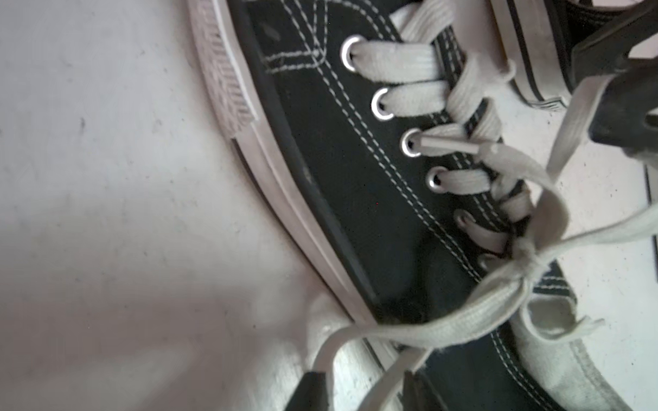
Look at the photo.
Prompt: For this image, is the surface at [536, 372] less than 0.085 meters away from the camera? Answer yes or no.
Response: no

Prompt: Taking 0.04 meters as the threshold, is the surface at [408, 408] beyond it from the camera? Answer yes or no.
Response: yes

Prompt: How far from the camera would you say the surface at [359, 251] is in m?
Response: 0.112

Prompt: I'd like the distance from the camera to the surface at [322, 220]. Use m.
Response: 0.105

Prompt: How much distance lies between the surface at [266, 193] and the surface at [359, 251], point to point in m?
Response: 0.033

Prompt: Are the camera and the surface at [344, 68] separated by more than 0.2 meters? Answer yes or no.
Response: no

